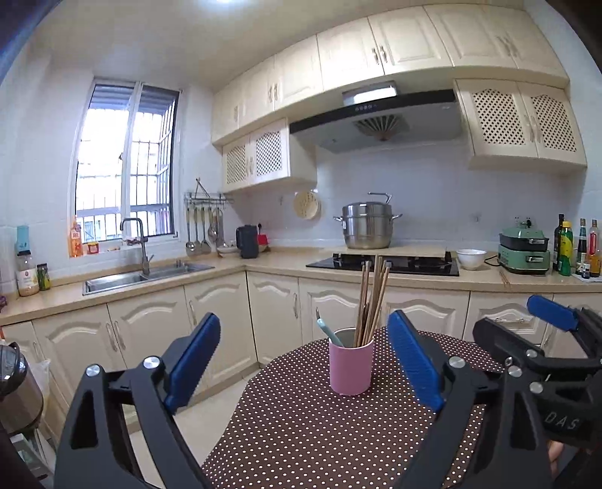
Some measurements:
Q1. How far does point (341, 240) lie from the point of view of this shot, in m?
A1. 1.65

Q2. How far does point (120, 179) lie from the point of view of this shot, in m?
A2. 1.23

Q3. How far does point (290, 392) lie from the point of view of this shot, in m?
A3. 0.38

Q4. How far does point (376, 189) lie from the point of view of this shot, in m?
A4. 1.45

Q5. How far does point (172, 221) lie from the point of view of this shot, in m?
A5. 1.62

